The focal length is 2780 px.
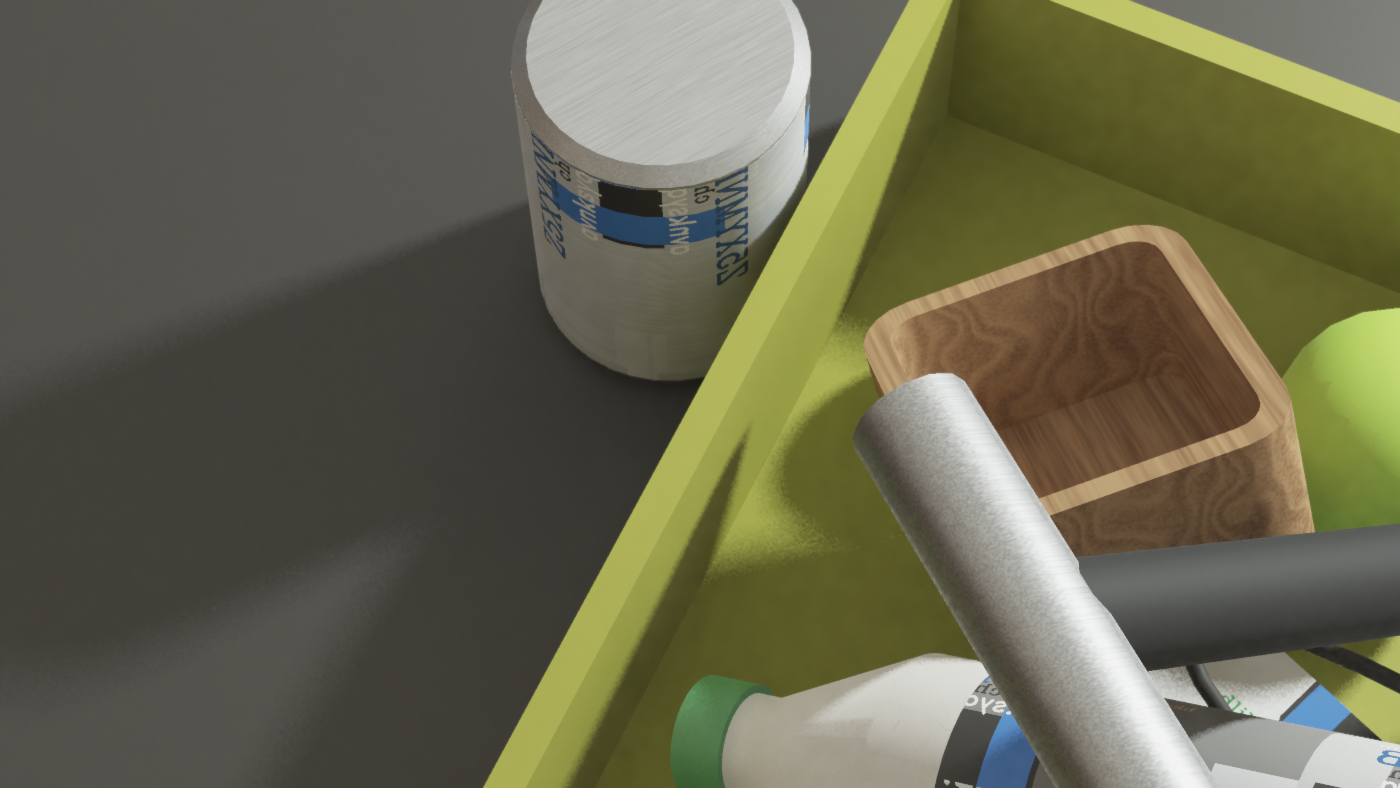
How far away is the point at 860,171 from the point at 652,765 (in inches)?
6.35

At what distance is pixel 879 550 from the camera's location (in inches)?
29.05

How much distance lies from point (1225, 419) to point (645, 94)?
0.533 ft

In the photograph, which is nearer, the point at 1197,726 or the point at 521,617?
the point at 1197,726

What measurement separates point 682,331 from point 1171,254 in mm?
132

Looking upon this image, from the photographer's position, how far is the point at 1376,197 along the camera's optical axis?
0.738m

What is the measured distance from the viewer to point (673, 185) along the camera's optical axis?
0.669 metres

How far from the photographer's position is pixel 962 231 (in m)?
0.782

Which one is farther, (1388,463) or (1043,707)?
(1388,463)

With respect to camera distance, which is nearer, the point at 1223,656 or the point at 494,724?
the point at 1223,656

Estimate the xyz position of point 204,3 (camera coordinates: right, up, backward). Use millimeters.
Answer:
(-147, 116, -824)

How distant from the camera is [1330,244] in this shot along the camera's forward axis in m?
0.766

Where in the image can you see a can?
(659, 167)

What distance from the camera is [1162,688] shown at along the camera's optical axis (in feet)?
2.296

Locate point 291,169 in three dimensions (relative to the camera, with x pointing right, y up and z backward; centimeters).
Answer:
(-11.7, 6.4, -79.8)

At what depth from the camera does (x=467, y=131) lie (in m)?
0.803

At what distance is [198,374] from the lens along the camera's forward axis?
0.768m

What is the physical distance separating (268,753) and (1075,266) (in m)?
0.241
